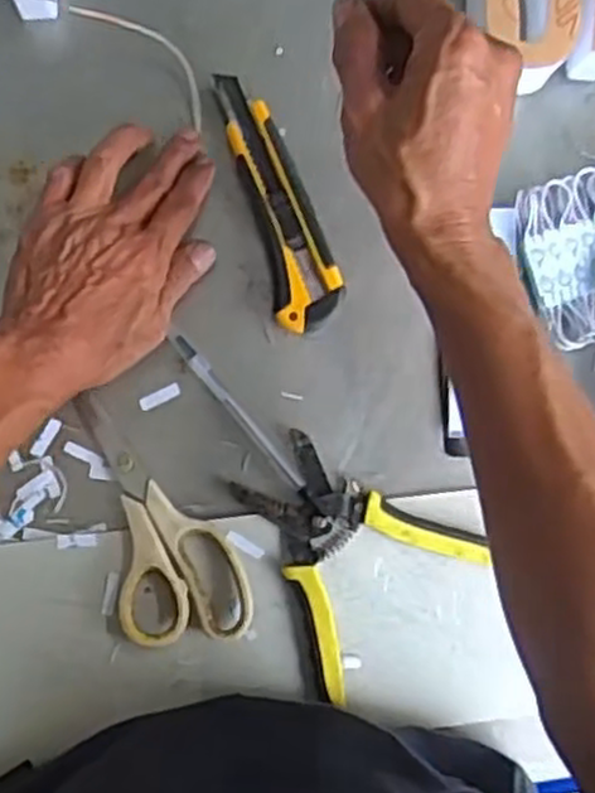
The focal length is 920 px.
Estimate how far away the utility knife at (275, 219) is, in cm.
54.7
